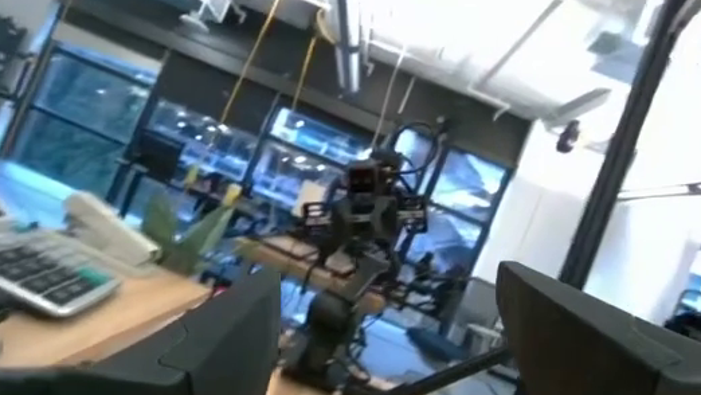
**How far does the camera sit from point 314,368?**
0.74 metres

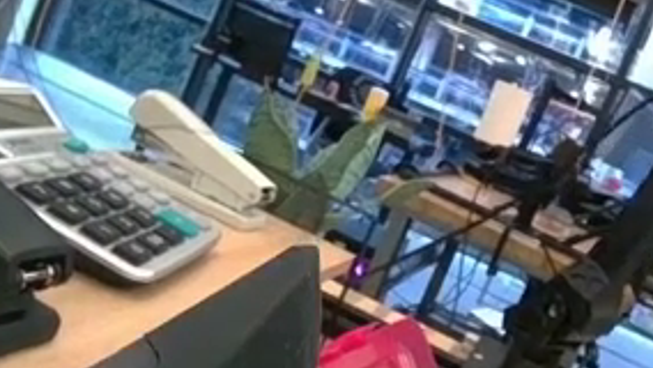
**How far does the camera sit from point 5,247?**
0.27 metres

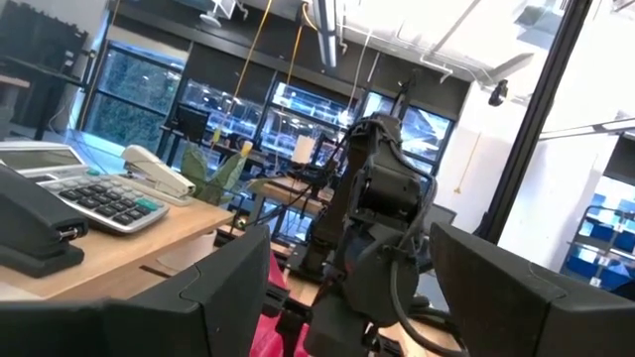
**How far does the camera sit from point 167,187?**
0.47 metres

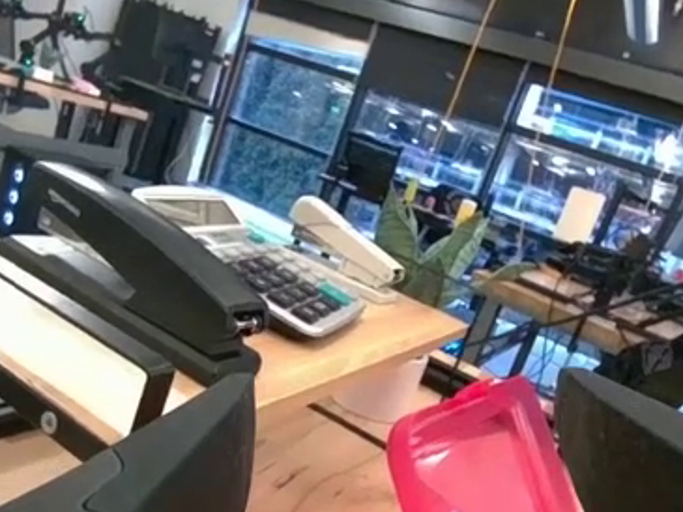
**How far does the camera sit from point 599,466?**
0.09 metres

